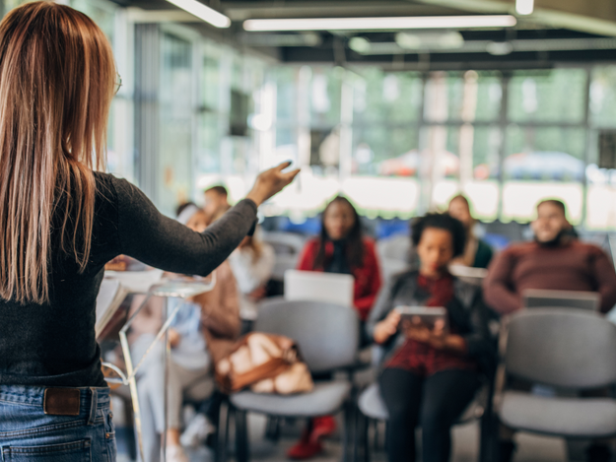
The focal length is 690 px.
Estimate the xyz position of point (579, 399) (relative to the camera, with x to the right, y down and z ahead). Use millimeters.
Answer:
(1268, 789, 3342)

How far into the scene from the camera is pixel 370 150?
13736 millimetres

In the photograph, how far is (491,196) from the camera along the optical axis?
13389mm

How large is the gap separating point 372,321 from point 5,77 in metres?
2.71

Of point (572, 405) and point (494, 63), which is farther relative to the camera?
point (494, 63)

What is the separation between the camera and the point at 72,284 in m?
1.11

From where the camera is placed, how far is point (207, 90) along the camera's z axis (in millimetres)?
10765

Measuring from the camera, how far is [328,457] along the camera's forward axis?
379 centimetres

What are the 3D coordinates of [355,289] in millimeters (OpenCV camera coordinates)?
(304, 377, 4533)

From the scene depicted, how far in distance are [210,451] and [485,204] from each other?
1056 cm

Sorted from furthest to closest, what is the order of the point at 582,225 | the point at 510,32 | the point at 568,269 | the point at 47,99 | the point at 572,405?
the point at 582,225, the point at 510,32, the point at 568,269, the point at 572,405, the point at 47,99

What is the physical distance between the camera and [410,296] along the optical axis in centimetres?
350

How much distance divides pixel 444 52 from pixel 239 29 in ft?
13.4

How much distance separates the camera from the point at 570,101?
12923 mm

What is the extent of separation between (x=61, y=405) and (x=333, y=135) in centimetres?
968

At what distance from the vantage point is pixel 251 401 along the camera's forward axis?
125 inches

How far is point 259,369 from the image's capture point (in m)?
3.21

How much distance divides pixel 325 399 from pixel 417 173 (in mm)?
10790

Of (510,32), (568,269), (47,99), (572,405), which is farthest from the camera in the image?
(510,32)

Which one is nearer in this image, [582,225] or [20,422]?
[20,422]

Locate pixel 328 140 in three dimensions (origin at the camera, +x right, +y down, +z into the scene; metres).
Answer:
(0.31, -1.37, 10.44)

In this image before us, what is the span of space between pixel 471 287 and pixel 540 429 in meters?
0.74
